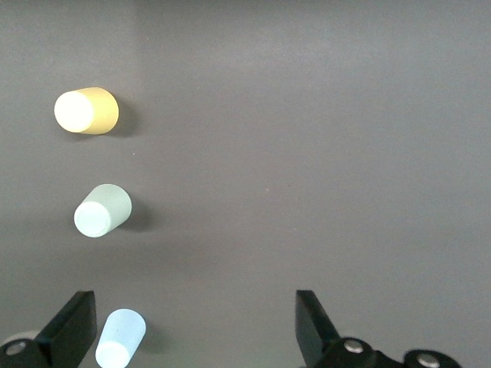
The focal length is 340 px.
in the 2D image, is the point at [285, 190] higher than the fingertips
yes
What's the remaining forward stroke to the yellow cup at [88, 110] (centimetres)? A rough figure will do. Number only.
33
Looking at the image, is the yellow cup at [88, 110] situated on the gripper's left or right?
left
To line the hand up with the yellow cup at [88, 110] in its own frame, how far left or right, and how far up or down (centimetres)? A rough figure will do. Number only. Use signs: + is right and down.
(-16, -12)
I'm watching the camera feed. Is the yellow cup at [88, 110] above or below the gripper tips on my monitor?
above
